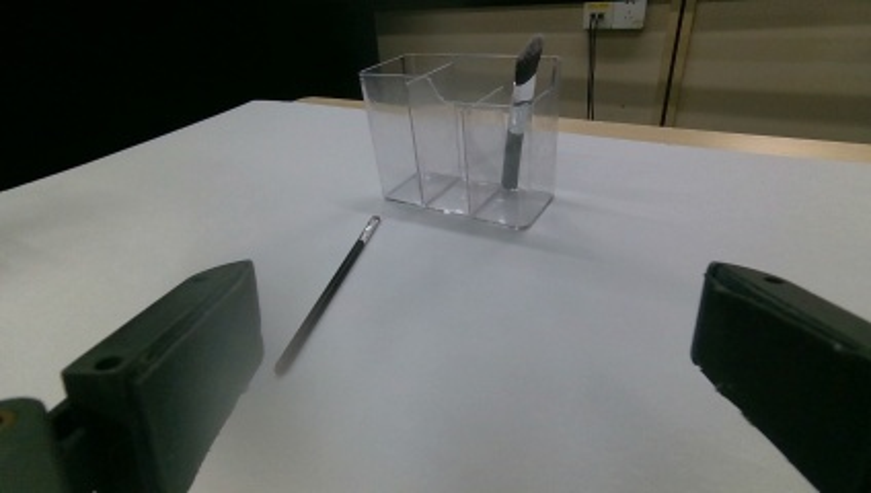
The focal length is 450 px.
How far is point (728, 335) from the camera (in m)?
0.08
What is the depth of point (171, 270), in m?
0.31
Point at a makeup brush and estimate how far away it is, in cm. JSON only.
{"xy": [531, 56], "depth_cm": 22.8}
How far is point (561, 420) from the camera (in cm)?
18.3
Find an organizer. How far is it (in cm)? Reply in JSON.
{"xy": [436, 97], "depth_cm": 28.2}
